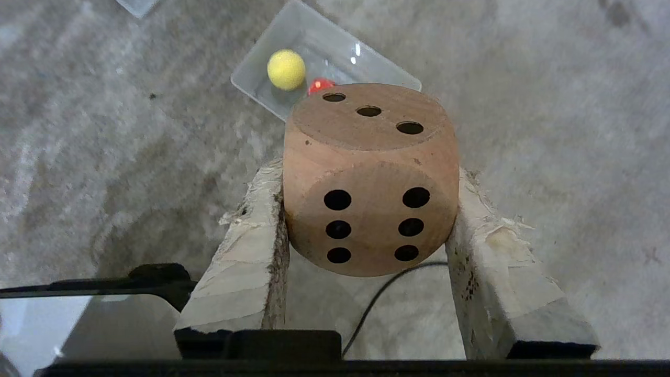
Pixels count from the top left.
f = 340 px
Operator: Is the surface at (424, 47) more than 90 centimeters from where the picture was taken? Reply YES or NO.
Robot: NO
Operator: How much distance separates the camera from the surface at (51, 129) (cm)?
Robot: about 64.6 centimeters
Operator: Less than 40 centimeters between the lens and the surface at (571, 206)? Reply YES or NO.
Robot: NO
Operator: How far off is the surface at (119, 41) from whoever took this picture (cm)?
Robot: about 65.0 centimeters
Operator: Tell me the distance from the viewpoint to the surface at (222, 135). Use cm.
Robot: about 61.9 centimeters
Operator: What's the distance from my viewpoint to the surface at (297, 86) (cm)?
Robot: about 61.0 centimeters
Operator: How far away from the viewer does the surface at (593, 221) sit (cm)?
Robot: about 57.3 centimeters
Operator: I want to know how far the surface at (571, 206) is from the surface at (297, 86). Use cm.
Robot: about 52.4 centimeters
